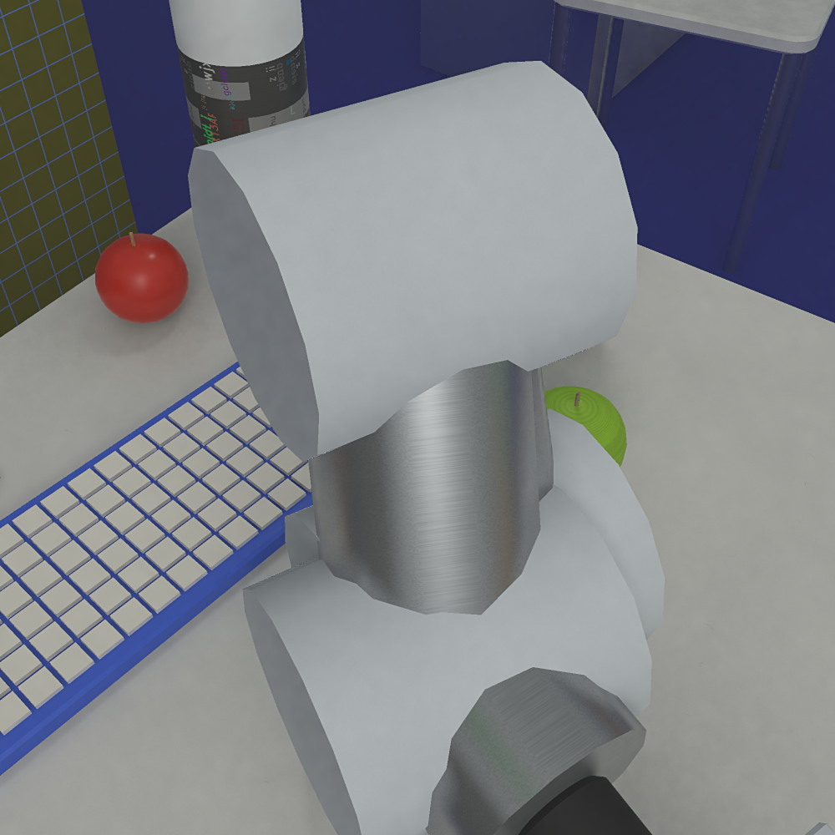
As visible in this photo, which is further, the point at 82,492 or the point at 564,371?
the point at 564,371

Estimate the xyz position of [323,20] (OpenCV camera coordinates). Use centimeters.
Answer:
(-23.9, -100.8, 256.5)

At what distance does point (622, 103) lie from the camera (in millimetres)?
2295

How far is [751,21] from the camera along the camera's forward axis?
157.9cm

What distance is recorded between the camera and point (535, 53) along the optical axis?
2.191 m

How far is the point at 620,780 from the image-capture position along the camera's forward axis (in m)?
0.502

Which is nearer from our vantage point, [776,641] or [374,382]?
[374,382]

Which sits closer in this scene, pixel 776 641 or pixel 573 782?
pixel 573 782

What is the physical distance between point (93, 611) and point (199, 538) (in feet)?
0.230

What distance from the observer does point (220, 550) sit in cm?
57.5

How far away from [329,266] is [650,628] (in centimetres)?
20.9

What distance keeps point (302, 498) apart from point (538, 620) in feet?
0.921

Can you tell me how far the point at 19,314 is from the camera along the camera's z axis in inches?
45.77

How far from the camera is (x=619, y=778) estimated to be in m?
0.502

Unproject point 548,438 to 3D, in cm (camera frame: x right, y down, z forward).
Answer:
(4.9, 0.8, 38.1)

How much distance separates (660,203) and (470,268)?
72.02 inches

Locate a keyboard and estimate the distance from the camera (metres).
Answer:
(135, 551), 0.578 metres

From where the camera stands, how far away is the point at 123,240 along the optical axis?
27.70 inches
